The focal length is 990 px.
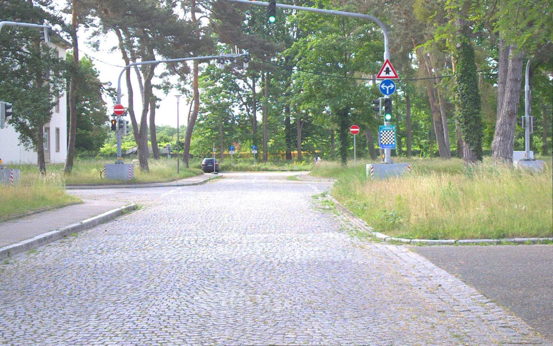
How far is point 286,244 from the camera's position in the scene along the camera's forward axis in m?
16.4

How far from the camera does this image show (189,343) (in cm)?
793

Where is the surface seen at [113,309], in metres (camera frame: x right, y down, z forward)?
(-1.59, 1.37, 9.76)

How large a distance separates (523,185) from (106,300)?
12.2 metres

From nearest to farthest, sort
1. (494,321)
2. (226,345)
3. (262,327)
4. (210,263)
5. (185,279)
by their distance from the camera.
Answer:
(226,345) < (262,327) < (494,321) < (185,279) < (210,263)

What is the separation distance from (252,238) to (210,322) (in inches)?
340

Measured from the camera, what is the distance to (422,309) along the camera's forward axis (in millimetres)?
10069

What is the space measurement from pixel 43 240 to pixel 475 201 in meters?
9.24

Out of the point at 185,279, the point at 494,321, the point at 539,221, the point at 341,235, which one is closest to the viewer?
the point at 494,321

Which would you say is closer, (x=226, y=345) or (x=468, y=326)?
(x=226, y=345)

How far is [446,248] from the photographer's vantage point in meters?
16.3

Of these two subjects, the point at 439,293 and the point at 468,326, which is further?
the point at 439,293

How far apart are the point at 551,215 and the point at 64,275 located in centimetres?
965

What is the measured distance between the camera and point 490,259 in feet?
46.8

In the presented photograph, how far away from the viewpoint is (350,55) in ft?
219

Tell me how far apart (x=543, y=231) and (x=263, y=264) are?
6.09 metres

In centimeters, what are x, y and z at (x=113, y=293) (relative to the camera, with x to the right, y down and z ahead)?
(-176, 134, 1071)

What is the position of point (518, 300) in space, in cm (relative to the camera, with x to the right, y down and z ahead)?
(254, 136, 1030)

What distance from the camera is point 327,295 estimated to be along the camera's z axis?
10639 millimetres

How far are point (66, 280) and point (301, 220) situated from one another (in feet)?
36.5

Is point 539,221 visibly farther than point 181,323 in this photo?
Yes

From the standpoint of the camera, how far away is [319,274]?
12.4 m

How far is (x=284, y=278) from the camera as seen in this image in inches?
470
